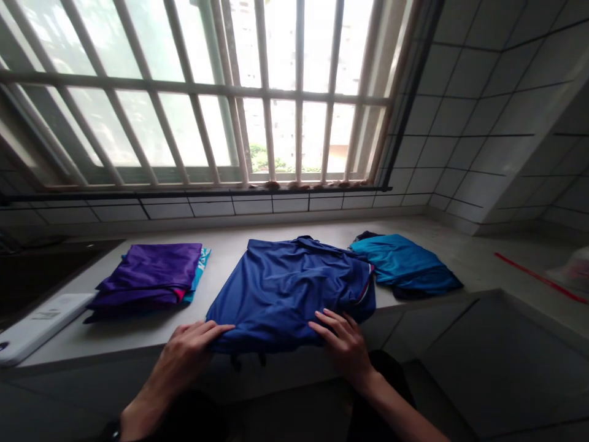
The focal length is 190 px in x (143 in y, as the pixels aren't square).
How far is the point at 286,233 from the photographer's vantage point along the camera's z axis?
0.758 metres

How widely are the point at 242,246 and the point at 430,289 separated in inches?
21.56

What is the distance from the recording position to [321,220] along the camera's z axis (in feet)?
2.893

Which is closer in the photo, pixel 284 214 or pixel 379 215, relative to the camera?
pixel 284 214

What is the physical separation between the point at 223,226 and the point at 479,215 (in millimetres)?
1011

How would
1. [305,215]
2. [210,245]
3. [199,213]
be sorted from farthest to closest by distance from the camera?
[305,215], [199,213], [210,245]

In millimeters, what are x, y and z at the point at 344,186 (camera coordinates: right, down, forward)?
(205, -185, 795)

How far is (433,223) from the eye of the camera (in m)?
0.830

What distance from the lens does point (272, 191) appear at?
75.7 cm

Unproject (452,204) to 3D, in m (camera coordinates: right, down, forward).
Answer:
(0.683, -0.095, 0.806)

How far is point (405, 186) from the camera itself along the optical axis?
0.841 meters

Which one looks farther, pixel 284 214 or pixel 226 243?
pixel 284 214

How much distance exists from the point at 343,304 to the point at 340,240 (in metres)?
0.351

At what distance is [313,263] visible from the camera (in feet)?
1.784

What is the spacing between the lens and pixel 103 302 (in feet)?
1.249

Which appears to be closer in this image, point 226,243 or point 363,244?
point 363,244

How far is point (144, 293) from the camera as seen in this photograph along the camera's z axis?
1.239ft

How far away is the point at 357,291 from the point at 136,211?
80.4 centimetres

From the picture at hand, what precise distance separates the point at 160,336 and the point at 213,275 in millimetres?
181

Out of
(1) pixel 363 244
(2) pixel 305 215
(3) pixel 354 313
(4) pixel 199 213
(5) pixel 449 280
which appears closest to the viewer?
(3) pixel 354 313

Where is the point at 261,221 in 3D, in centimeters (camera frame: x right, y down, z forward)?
(-14.0, 0.2, 82.3)

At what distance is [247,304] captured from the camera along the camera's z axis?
40.4 centimetres

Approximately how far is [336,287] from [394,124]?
28.98 inches
